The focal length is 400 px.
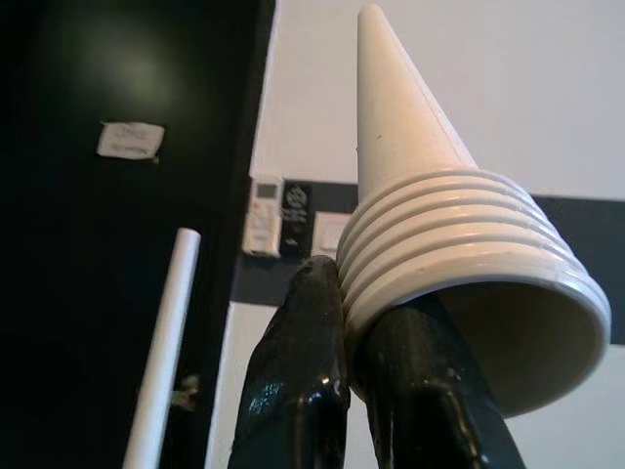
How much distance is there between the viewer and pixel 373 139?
113 millimetres

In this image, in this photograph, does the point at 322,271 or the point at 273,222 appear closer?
the point at 322,271

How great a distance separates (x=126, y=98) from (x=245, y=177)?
39.1cm

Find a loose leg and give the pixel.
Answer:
(430,225)

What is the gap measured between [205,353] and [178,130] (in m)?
0.454

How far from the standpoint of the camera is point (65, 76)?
2.949 feet

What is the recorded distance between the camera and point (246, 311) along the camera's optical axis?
0.605m

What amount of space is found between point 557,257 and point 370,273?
31 millimetres

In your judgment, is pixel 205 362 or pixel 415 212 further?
pixel 205 362

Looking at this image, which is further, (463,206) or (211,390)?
(211,390)

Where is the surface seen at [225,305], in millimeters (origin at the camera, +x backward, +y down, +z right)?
(-615, 119, -138)

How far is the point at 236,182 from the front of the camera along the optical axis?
0.688 metres

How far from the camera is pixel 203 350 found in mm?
608

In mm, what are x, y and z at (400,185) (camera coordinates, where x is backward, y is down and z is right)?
(-78, -9, 17)

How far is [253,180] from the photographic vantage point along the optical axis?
671mm

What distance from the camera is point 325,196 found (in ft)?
2.061

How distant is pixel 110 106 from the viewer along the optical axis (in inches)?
33.81
